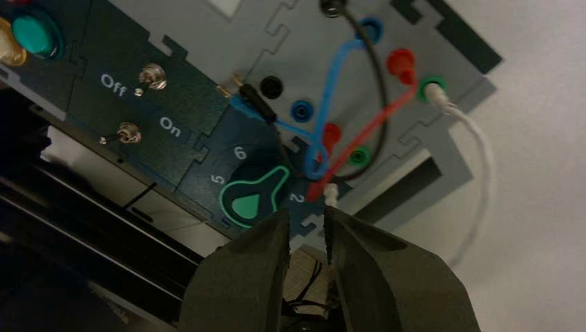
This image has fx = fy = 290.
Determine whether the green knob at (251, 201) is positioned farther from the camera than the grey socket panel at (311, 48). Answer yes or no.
Yes
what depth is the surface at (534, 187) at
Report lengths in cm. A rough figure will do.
26 cm
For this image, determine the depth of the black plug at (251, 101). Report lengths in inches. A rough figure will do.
6 in
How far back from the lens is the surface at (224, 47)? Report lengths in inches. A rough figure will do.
7 in
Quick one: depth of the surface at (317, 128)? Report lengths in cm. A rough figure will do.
18 cm
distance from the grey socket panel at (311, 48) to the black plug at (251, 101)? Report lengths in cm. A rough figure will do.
4 cm
